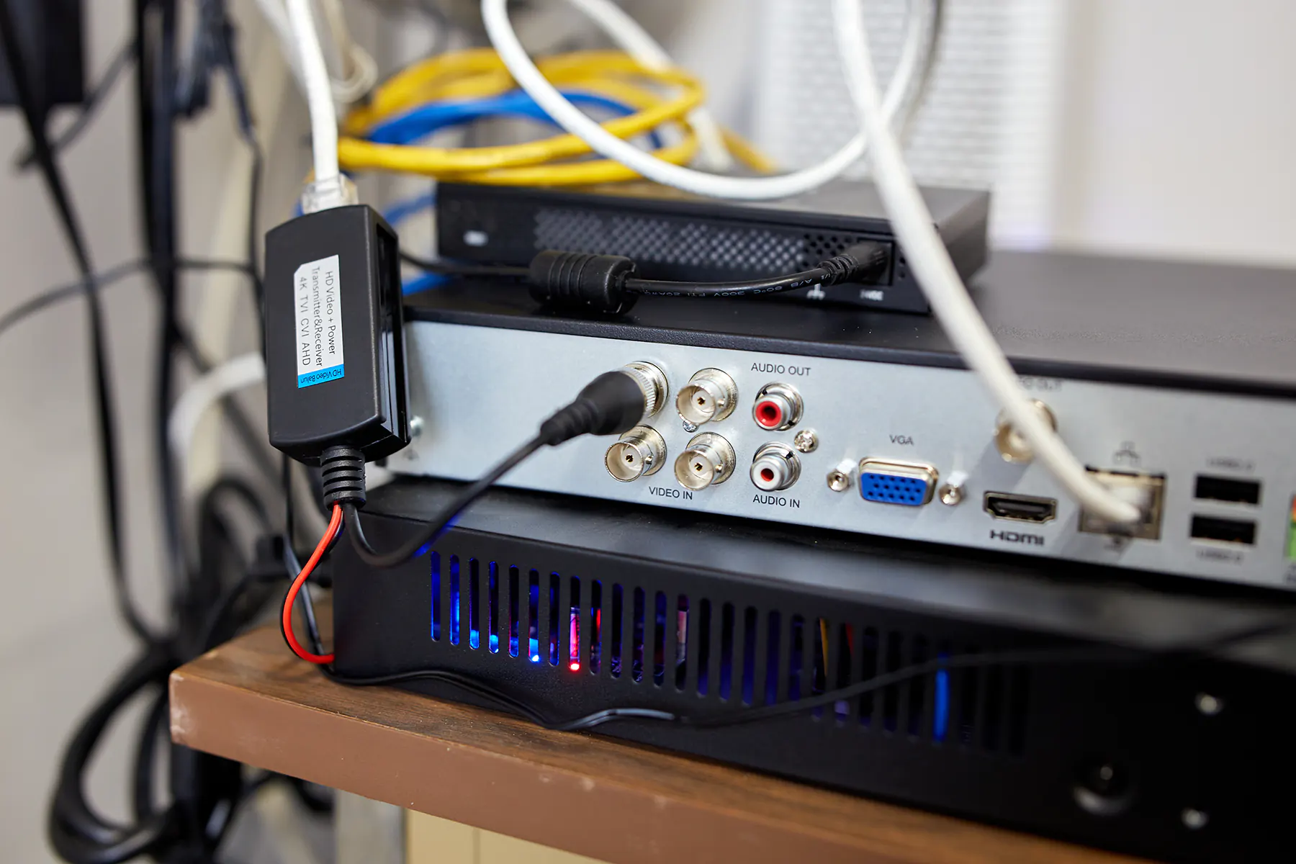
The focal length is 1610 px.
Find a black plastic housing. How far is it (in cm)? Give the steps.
Location: (317, 327)
Edge pixels: (330, 210), (338, 443)
Apparent size = √((338 - 330)² + (443 - 210)²) = 233 px
True size ≈ 5.2 cm
Depth = focal length × true size / apparent size = 1610 × 5.2 / 233 = 35.9 cm
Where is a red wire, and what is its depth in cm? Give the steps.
Location: (301, 582)
Edge pixels: (294, 653), (335, 504)
Apparent size = √((335 - 294)² + (653 - 504)²) = 155 px
True size ≈ 3.4 cm
Depth = focal length × true size / apparent size = 1610 × 3.4 / 155 = 35.3 cm
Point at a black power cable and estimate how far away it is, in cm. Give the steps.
Location: (626, 288)
Edge pixels: (405, 261), (883, 276)
Apparent size = √((883 - 405)² + (276 - 261)²) = 478 px
True size ≈ 11.0 cm
Depth = focal length × true size / apparent size = 1610 × 11.0 / 478 = 37.1 cm
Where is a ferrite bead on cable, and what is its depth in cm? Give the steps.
Location: (582, 281)
Edge pixels: (528, 275), (636, 296)
Apparent size = √((636 - 528)² + (296 - 275)²) = 110 px
True size ≈ 2.5 cm
Depth = focal length × true size / apparent size = 1610 × 2.5 / 110 = 36.6 cm
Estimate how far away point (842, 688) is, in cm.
32.8
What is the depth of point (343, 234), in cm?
36.5
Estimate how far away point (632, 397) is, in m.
0.35
